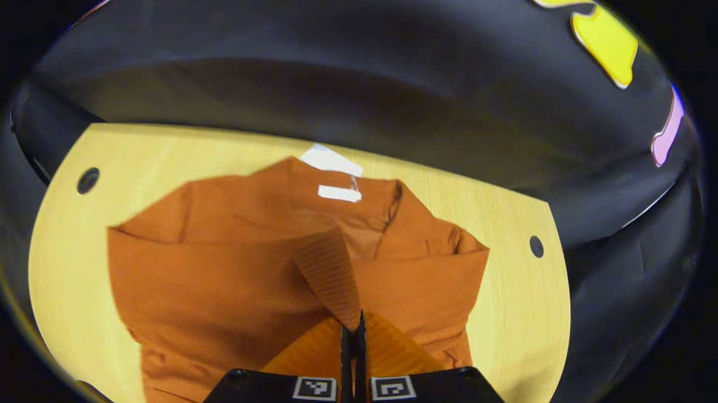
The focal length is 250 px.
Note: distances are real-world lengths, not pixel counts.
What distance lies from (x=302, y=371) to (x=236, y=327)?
129 mm

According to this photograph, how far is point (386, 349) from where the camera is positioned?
0.285 feet

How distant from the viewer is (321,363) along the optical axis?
0.246 feet

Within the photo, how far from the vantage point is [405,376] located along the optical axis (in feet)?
0.194

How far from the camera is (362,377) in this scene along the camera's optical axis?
0.067m

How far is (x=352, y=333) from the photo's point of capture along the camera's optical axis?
10.7 centimetres

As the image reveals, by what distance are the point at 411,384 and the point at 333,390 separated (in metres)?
0.025

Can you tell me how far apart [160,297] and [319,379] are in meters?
0.193

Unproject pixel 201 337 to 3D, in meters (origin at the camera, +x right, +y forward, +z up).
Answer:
(-0.136, 0.142, -0.131)

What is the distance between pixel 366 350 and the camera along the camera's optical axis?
86 millimetres

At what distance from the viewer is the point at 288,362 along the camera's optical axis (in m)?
0.074

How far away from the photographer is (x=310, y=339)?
9.5 centimetres

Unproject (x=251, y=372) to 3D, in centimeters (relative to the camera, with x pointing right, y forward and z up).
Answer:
(-3.8, 5.7, -6.7)

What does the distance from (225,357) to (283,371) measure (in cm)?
13.3

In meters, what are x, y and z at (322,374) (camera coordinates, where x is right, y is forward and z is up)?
(-0.014, 0.067, -0.073)

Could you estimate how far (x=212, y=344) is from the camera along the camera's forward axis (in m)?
0.142

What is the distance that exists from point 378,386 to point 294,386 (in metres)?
0.027
